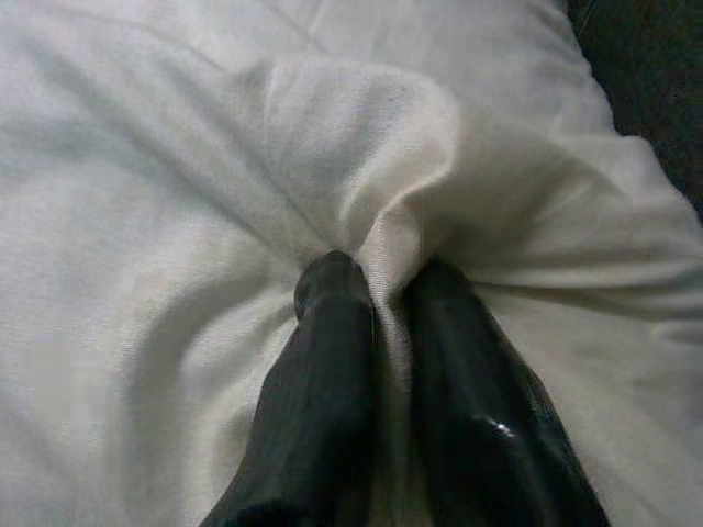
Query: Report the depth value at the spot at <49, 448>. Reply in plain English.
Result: 3.2 inches or so.
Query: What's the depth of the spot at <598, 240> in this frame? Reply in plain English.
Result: I'd estimate 3.8 inches.
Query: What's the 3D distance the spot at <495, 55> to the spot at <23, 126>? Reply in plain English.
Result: Looks like 5.6 inches.
